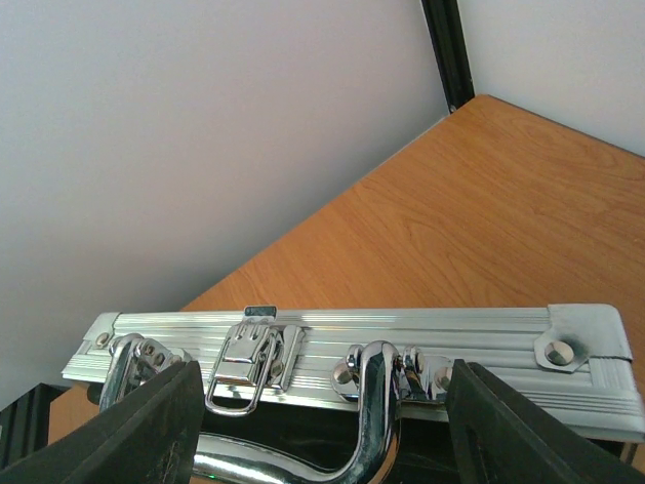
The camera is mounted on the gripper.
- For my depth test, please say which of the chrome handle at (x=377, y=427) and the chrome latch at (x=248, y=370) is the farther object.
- The chrome latch
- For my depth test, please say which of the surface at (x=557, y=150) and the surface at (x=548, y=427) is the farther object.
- The surface at (x=557, y=150)
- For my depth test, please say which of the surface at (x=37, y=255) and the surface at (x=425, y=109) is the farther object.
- The surface at (x=425, y=109)
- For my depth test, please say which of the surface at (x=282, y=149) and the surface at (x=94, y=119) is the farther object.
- The surface at (x=282, y=149)
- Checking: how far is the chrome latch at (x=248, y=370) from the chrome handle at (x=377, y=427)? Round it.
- 5 cm
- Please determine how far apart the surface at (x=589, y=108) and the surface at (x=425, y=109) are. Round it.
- 23 cm
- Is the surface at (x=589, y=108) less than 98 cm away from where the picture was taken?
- Yes
